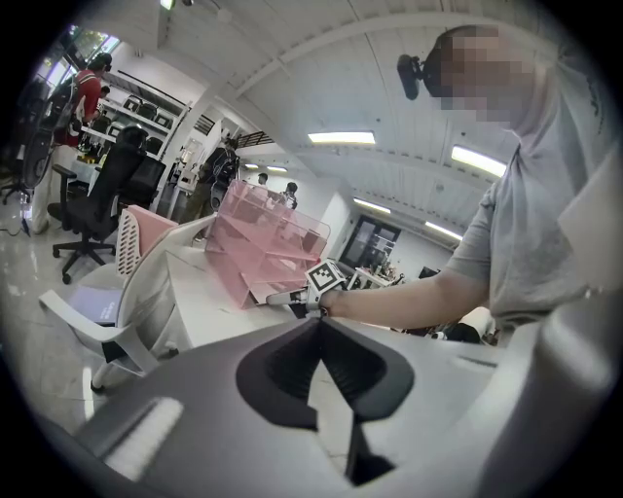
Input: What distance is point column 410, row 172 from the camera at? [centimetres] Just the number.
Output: 241
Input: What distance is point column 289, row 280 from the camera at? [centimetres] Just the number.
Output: 43
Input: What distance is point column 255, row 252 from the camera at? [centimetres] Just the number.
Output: 32
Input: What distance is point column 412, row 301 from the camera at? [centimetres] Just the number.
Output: 28
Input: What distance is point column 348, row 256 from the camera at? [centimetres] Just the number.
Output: 532
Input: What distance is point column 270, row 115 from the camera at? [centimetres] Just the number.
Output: 249
